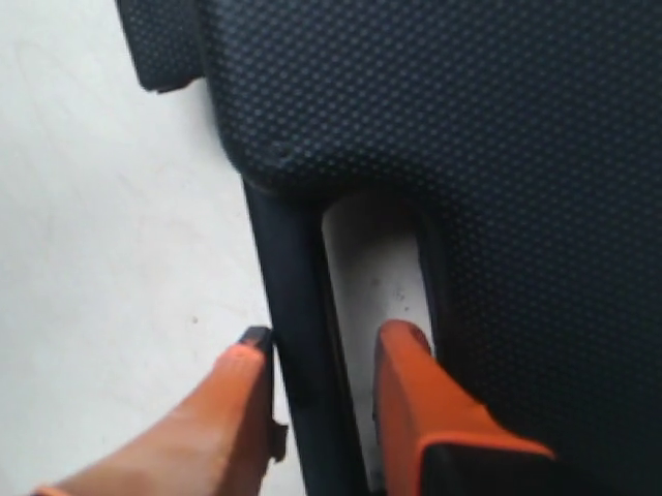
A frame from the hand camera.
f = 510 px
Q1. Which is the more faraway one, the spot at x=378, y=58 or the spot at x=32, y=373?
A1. spot at x=32, y=373

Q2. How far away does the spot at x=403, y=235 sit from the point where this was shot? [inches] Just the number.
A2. 5.8

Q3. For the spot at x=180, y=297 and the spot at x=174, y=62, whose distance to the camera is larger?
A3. spot at x=180, y=297

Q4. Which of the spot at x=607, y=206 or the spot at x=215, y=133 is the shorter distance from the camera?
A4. spot at x=607, y=206

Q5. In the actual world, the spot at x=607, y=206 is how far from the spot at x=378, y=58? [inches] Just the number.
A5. 1.9

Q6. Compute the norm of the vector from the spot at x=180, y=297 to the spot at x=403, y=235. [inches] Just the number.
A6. 2.8

